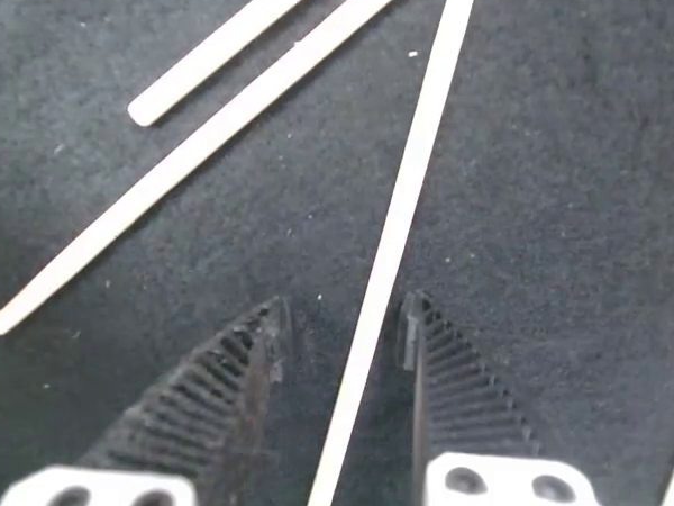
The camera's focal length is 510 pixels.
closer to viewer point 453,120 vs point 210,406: point 210,406
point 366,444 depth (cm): 13.2
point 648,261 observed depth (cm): 12.5
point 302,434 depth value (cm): 13.1
